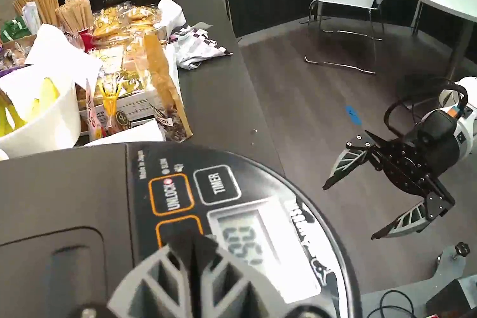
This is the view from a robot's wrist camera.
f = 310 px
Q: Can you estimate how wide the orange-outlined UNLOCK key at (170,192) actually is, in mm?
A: My estimate is 19 mm.
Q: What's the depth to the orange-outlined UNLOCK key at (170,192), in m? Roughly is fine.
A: It's roughly 0.14 m from the lens.
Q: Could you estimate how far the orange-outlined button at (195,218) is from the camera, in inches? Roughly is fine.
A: Roughly 5 in.
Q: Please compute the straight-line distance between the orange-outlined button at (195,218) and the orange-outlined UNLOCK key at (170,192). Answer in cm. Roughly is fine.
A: They're about 2 cm apart.
